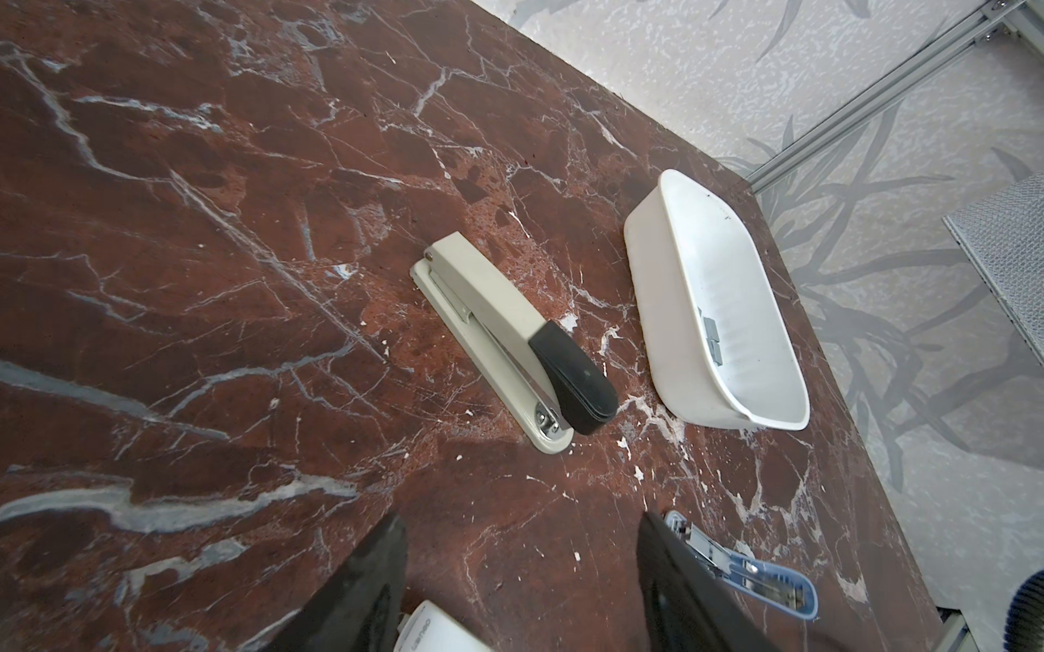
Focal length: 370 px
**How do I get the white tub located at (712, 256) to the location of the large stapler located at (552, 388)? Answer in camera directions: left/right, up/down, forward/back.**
21.8 centimeters left, 11.3 centimeters down, 23.5 centimeters back

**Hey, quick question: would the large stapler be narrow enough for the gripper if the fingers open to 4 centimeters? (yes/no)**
No

